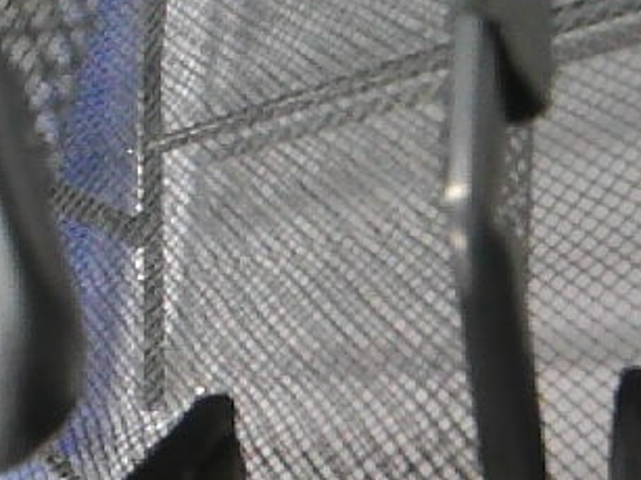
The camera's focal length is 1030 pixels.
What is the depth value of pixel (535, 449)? Depth: 9.9 centimeters.
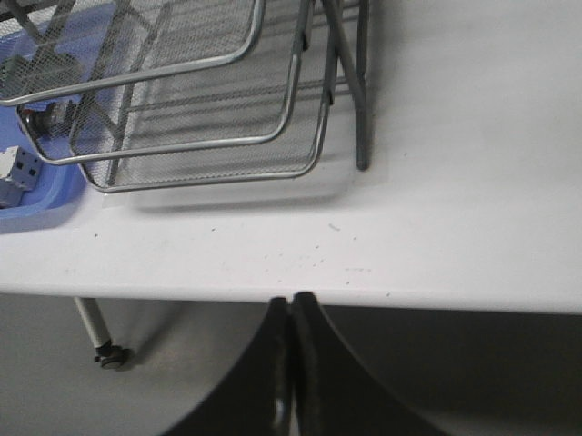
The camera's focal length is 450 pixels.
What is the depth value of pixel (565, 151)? Depth: 32.9 centimeters.
